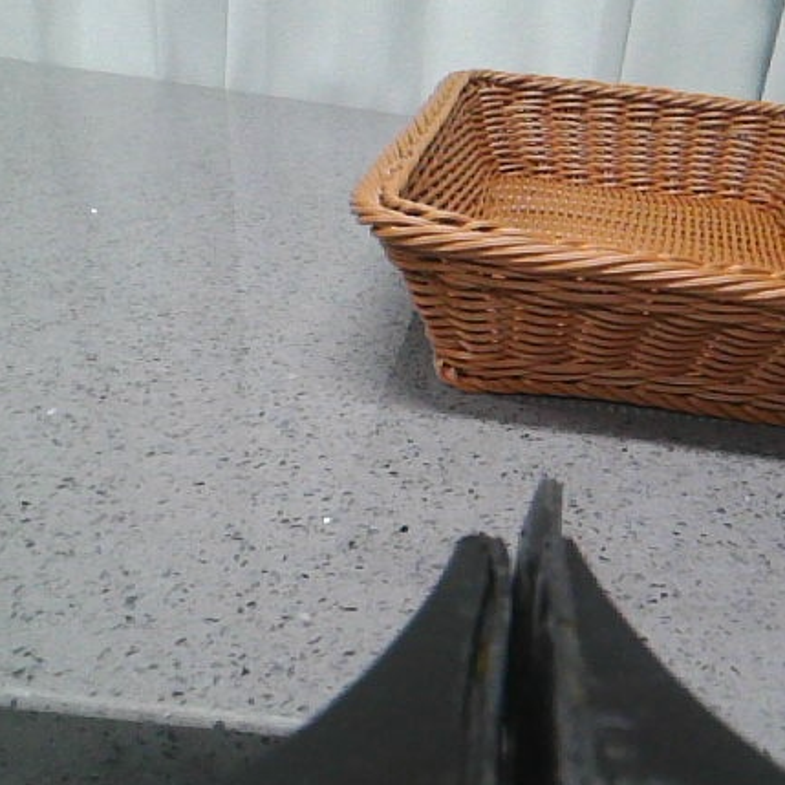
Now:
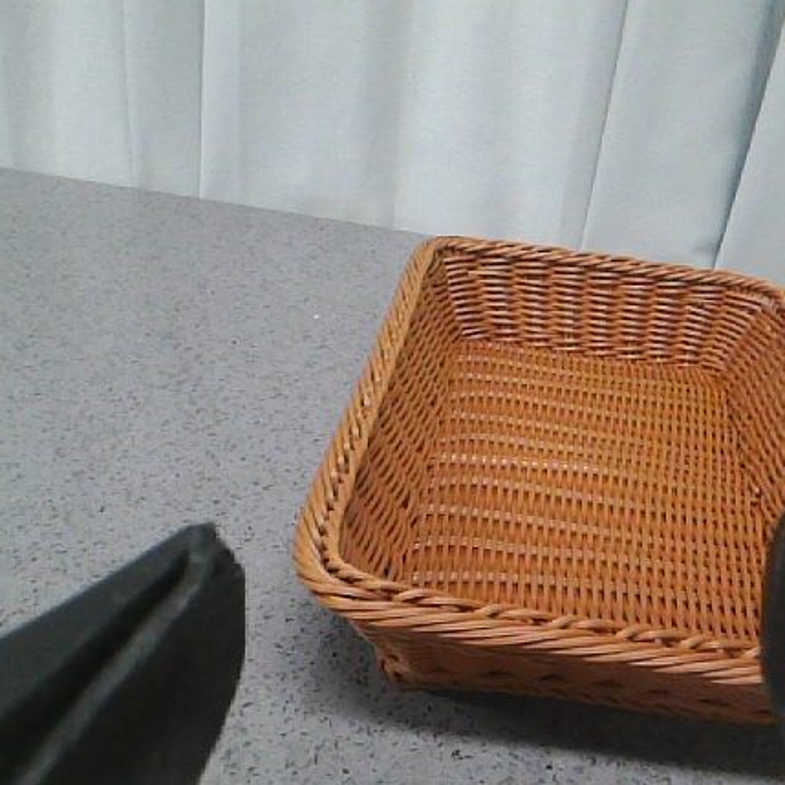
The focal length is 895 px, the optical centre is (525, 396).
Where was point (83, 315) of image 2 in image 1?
[113, 149]
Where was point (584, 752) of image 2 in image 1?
[661, 443]
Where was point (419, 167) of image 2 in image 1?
[447, 51]
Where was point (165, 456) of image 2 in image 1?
[202, 237]
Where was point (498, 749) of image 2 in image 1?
[569, 435]
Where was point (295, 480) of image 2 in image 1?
[337, 258]
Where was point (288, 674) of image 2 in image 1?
[343, 377]
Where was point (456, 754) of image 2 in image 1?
[526, 437]
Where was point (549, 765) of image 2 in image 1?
[625, 449]
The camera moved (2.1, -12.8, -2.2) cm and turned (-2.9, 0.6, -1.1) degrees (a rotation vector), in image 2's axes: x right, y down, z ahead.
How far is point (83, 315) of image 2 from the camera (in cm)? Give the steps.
In image 1: (113, 149)
Lens distortion: small
With the camera's turn undone = (113, 149) rotated by (2.9, -0.6, 1.1) degrees = (100, 90)
Disparity in y = 90 - 315 = -225 px
Pixels from centre = 90 - 396 = -306 px
Depth = (focal length * move down - pixels from centre * move ahead) / disparity = (895 * (-12.8) - (-306) * (-2.2)) / (-225) = (-11456 - 673.2) / (-225) = -12129.2 / (-225) = 53.9 cm
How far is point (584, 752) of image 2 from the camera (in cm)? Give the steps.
In image 1: (661, 443)
Lens distortion: small
With the camera's turn undone = (661, 443) rotated by (2.9, -0.6, 1.1) degrees = (651, 400)
Disparity in y = 400 - 752 = -352 px
Pixels from centre = 400 - 396 = 4 px
Depth = (focal length * move down - pixels from centre * move ahead) / disparity = (895 * (-12.8) - 4 * (-2.2)) / (-352) = (-11456 - (-8.8)) / (-352) = -11447.2 / (-352) = 32.5 cm
